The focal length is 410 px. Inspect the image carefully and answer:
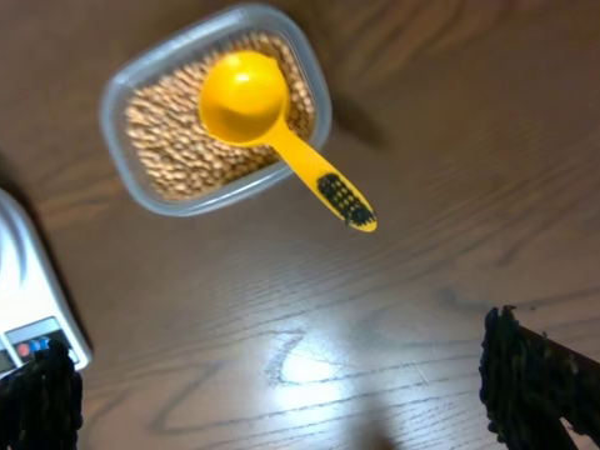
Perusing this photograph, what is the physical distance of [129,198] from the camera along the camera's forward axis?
1.210 ft

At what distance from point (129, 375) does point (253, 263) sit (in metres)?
0.18

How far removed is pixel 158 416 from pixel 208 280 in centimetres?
15.9

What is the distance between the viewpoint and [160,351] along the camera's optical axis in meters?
0.39

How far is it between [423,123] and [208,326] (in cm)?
26.2

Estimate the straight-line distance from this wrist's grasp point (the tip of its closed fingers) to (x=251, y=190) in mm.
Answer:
204

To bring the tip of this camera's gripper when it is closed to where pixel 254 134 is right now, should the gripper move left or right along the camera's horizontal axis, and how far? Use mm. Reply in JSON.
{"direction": "left", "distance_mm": 24}

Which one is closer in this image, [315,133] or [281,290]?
[315,133]

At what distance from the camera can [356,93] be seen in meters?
0.33

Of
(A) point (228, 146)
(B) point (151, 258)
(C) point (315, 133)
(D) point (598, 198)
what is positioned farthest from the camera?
(B) point (151, 258)

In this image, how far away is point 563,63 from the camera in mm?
315

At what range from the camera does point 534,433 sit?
2.85 inches

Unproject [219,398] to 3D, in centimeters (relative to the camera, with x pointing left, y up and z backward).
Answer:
(7.9, -16.9, -39.1)

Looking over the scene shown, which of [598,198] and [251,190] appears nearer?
[251,190]

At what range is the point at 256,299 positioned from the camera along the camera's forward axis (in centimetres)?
37.1

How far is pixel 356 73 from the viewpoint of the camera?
1.087 ft

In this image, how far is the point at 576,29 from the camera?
12.22 inches

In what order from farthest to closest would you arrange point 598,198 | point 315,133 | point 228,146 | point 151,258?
point 151,258
point 598,198
point 228,146
point 315,133

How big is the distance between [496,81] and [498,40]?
30mm

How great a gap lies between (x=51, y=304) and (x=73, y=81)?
0.697 ft

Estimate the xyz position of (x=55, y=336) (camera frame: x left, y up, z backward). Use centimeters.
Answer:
(24.2, -11.1, -38.0)

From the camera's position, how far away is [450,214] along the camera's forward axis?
1.116ft

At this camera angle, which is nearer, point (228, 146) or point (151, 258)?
point (228, 146)

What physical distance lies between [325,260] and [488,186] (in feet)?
0.47

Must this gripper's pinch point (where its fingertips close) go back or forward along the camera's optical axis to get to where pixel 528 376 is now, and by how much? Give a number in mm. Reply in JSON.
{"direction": "back", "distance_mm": 17}

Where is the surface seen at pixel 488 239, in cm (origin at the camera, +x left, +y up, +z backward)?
(-15.0, -1.2, -34.0)

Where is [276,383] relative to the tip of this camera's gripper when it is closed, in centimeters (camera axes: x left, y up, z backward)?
(1.4, -11.5, -28.7)
